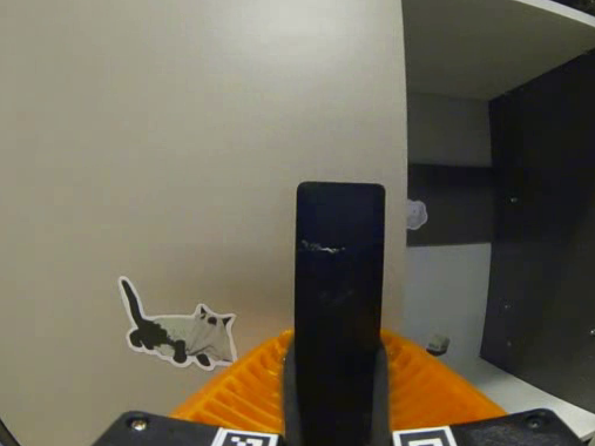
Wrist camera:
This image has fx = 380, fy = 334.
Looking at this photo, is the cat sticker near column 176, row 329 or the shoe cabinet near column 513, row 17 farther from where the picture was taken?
The shoe cabinet is more distant.
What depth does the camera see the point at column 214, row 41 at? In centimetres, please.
It's roughly 15.7 cm from the lens.
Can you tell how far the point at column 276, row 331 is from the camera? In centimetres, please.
Estimated at 16.6 cm.
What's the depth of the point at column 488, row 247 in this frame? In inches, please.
Looks like 19.8 in.
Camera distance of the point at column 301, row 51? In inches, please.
Its depth is about 6.3 in.
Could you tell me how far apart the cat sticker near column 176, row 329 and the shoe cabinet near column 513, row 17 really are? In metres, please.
About 0.352 m apart.
